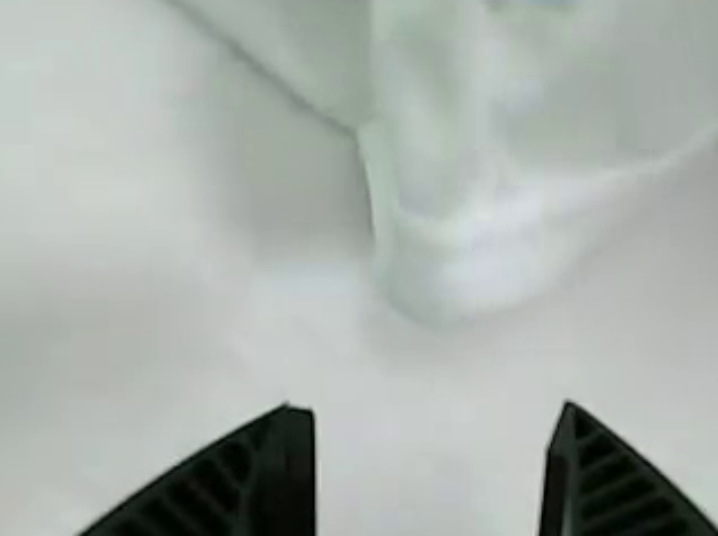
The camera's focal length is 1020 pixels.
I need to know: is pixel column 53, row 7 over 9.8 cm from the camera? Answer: Yes.
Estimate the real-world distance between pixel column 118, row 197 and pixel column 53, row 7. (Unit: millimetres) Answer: 34 mm.
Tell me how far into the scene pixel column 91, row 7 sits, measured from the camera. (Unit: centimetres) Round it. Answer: 17 cm.
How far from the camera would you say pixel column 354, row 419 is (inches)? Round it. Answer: 8 in.
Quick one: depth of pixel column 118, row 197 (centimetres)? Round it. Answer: 18 cm.
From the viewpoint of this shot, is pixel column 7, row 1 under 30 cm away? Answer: Yes.
